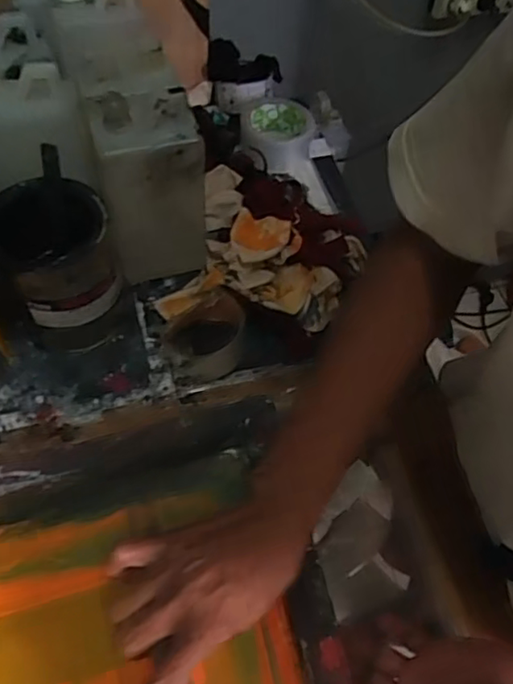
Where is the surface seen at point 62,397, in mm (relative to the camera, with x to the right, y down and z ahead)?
(-190, 54, 610)

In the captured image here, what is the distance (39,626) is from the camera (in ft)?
1.576

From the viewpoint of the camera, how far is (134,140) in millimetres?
530

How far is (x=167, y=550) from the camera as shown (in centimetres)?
40.4

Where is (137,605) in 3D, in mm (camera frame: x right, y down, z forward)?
(-74, 165, 389)

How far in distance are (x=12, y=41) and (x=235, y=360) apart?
0.373 m

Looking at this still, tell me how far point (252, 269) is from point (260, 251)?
0.074ft

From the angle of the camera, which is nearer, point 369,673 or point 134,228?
point 369,673

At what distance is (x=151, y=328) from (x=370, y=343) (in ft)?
0.930

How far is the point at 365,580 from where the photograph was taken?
531 mm

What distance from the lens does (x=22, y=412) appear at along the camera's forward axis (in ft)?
1.967

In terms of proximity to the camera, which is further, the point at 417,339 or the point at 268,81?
the point at 268,81

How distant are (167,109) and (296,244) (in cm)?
21.0

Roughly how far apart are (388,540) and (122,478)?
0.243 metres

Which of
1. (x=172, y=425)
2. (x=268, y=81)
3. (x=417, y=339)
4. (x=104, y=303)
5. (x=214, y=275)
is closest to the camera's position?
(x=417, y=339)

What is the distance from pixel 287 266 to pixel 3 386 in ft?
1.040

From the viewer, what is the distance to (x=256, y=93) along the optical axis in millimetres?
821

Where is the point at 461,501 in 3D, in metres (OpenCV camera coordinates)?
(0.193, 0.150, 0.563)

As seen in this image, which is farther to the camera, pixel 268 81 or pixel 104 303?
pixel 268 81

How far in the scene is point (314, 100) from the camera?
0.881 meters

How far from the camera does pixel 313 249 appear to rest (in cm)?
68.9

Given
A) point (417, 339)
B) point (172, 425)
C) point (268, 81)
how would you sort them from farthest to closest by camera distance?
point (268, 81) → point (172, 425) → point (417, 339)

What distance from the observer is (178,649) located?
373mm
